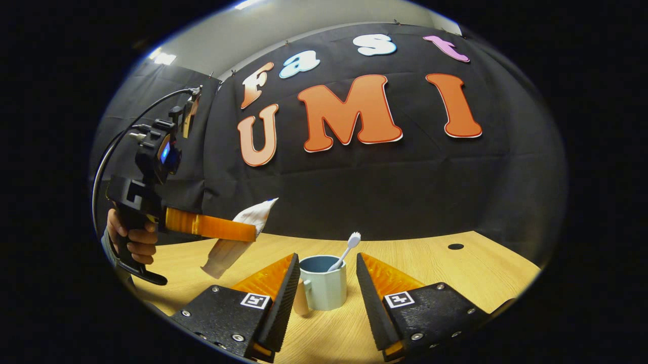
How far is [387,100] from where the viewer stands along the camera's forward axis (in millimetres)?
471

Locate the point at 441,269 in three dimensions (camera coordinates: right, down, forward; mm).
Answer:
(269, 218, 254)

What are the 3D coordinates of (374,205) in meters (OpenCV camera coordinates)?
(0.175, 0.078, 0.562)

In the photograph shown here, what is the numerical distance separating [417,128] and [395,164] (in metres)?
0.169

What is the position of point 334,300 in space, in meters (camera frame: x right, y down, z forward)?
(0.015, 0.221, 0.213)

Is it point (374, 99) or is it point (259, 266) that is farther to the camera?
point (374, 99)

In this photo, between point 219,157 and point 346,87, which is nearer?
point 346,87

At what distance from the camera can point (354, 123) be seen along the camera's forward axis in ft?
1.748

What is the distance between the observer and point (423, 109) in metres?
0.424

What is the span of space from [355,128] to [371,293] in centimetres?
56.1

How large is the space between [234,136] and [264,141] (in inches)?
8.96

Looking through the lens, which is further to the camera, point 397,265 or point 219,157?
point 219,157

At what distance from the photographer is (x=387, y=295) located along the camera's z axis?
6.9 cm

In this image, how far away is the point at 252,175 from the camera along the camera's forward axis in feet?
2.517

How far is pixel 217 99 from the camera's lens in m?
0.799

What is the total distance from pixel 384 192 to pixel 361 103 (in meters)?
0.375

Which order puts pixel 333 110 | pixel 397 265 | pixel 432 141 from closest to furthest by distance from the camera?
1. pixel 397 265
2. pixel 432 141
3. pixel 333 110

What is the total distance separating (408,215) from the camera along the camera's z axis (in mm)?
516

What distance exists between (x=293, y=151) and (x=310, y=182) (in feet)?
0.535

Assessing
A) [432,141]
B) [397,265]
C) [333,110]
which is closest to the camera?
[397,265]

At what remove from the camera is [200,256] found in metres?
0.404

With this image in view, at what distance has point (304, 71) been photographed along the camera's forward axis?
1.865 feet

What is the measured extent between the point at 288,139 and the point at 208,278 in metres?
0.649
